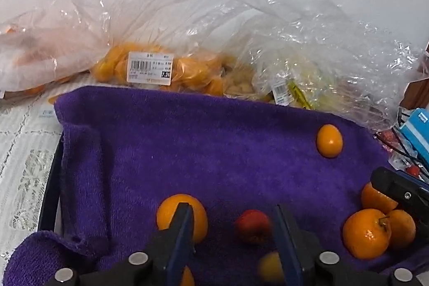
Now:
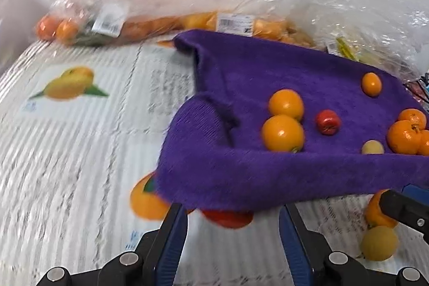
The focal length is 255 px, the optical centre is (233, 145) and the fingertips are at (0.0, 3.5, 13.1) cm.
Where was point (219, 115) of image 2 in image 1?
[64, 262]
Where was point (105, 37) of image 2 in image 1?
out of view
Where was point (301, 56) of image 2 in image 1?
[231, 111]
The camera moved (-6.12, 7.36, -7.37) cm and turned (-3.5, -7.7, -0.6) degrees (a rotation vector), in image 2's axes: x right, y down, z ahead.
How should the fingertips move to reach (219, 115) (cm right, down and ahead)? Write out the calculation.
Same point in image 1: (64, 262)
Lens distortion: too large to triangulate
Depth ≈ 18.5 cm
Right of the camera = (x − centre x) × depth ÷ focal length = (219 − 233) × 18.5 ÷ 255 = -1.0 cm
Down from the camera = (y − centre y) × depth ÷ focal length = (115 − 145) × 18.5 ÷ 255 = -2.2 cm
From the fingertips = (right, down, depth) − fingertips = (-1.0, -2.2, 18.5) − (0.0, 3.5, 13.1) = (-1.0, -5.7, 5.4) cm
Would the fingertips close on that exact spot? no
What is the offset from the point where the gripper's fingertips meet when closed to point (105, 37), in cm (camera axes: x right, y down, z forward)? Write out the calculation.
Same point in image 1: out of view, so can't triangulate
Depth ≈ 26.6 cm
Right of the camera ≈ -15.9 cm
Down from the camera ≈ -13.4 cm
From the fingertips = (right, down, depth) − fingertips = (-15.9, -13.4, 26.6) − (0.0, 3.5, 13.1) = (-15.9, -16.9, 13.5) cm
Would the fingertips close on that exact spot? no
